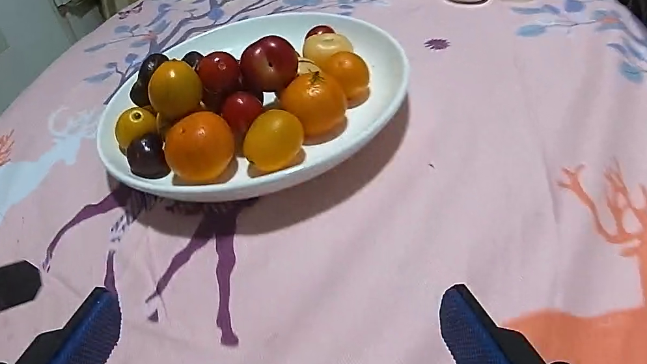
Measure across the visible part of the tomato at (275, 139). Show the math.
Real size ≈ 4.1 cm
Edge pixels: (251, 163), (297, 118)
Size in pixels = √((297 − 251)² + (163 − 118)²) = 64 px
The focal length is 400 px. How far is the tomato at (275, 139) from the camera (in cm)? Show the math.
Distance from the camera = focal length × real size / size in pixels = 400 × 4.1 / 64 = 25.6 cm
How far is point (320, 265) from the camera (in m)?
0.215
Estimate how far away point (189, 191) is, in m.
0.224
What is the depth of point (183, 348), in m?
0.194
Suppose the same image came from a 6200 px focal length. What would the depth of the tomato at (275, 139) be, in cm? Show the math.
Distance from the camera = focal length × real size / size in pixels = 6200 × 4.1 / 64 = 397.2 cm
